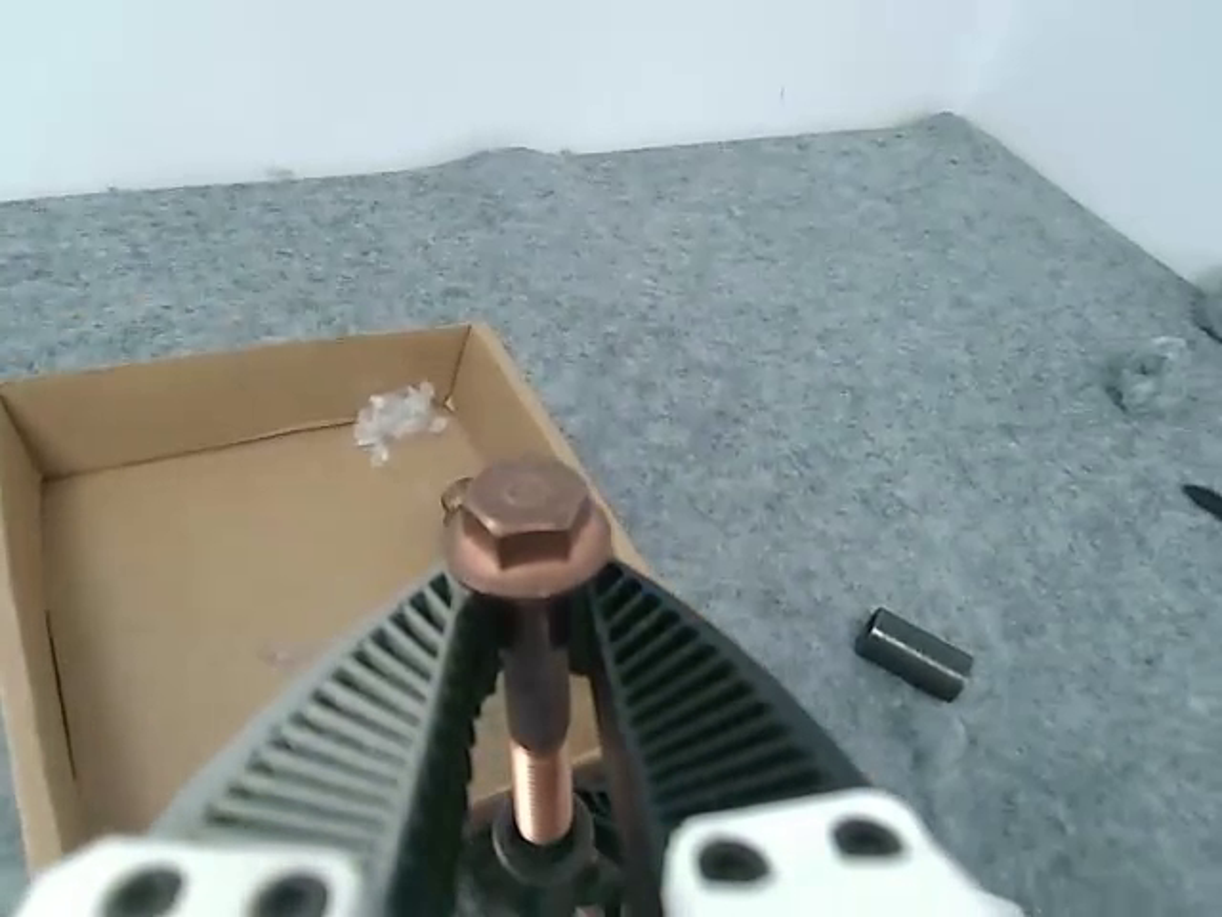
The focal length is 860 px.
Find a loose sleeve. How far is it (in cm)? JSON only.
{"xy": [915, 656], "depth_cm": 28.7}
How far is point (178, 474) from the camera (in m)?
0.28
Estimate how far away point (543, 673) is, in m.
0.12
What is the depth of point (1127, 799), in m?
0.28
